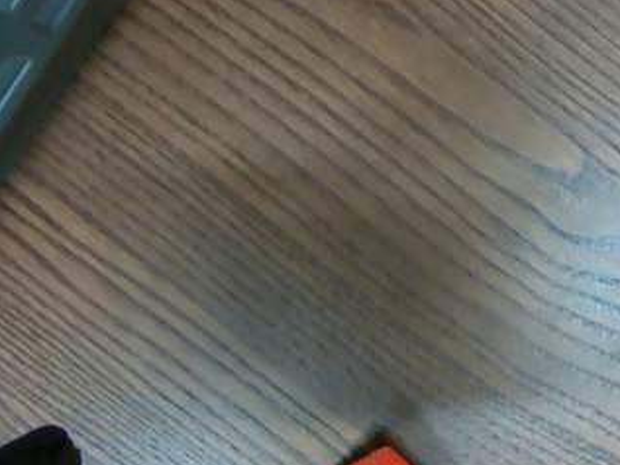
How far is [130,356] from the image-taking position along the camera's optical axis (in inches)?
9.43

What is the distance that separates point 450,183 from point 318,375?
0.268ft

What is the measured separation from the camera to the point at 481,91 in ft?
0.685

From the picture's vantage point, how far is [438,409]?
0.220m

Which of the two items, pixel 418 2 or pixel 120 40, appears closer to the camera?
pixel 418 2

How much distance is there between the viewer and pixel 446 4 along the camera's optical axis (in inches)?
8.23

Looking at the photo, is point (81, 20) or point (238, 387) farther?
point (238, 387)

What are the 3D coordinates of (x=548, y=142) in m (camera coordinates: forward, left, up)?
(0.206, -0.080, 0.030)

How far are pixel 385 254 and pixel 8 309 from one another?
137 millimetres

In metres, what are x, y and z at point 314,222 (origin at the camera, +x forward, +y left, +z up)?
(0.223, -0.003, 0.003)

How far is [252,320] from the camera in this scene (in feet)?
0.755

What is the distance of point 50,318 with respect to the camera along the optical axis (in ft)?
0.801

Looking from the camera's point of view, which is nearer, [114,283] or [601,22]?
[601,22]

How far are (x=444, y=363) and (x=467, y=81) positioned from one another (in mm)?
97

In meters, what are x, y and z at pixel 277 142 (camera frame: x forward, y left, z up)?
(0.224, 0.010, 0.031)

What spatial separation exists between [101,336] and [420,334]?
0.114m

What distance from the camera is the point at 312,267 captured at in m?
0.224

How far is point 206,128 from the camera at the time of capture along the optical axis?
228 mm

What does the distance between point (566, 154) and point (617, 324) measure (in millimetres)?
61

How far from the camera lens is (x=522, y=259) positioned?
0.210 m
